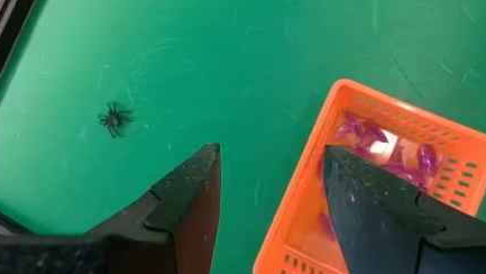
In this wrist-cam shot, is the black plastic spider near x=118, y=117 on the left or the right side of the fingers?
The answer is left.
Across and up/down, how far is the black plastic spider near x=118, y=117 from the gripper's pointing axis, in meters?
You'd move 0.125 m left and 0.079 m down.
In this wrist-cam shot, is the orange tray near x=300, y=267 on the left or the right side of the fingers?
The answer is right.
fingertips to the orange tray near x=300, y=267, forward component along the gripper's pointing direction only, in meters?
I'd say 0.122 m.
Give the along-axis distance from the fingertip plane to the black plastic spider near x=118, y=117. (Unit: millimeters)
218 mm in the pointing direction.
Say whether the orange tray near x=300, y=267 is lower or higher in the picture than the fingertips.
In the picture, the orange tray near x=300, y=267 appears lower than the fingertips.
